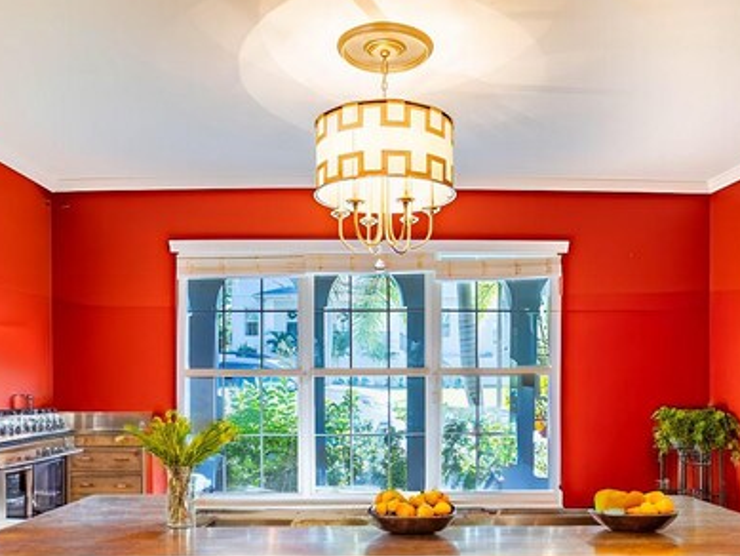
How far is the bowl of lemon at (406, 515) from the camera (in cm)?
220.3
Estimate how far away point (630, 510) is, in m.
2.223
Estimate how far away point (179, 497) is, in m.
2.312
